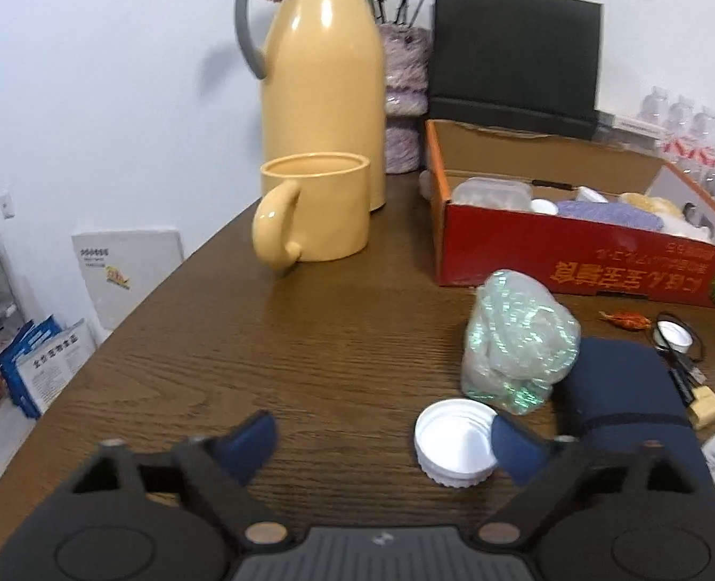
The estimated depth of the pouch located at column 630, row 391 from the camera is 15.3 centimetres.
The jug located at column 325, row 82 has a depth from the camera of 35.0 centimetres.
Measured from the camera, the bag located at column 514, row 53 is 47.1 centimetres away.
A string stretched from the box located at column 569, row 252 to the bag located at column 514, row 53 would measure 39.4 centimetres.
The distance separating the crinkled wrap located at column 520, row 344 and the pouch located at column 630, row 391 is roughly 6.4 centimetres.
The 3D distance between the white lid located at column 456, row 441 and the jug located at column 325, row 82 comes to 34.0 centimetres.
